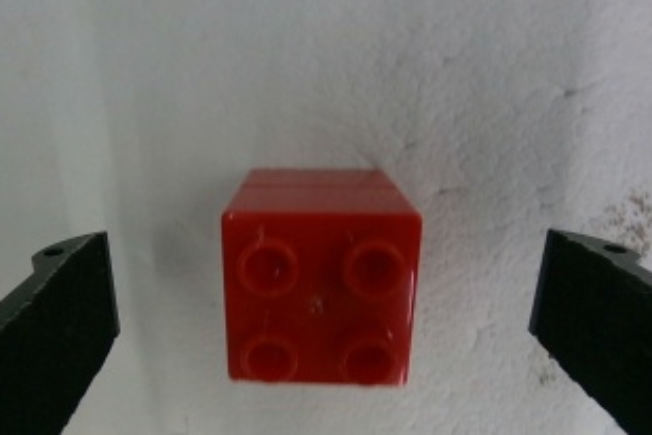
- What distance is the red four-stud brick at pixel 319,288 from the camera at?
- I'd say 0.079 m.
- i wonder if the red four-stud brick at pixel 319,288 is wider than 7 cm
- No
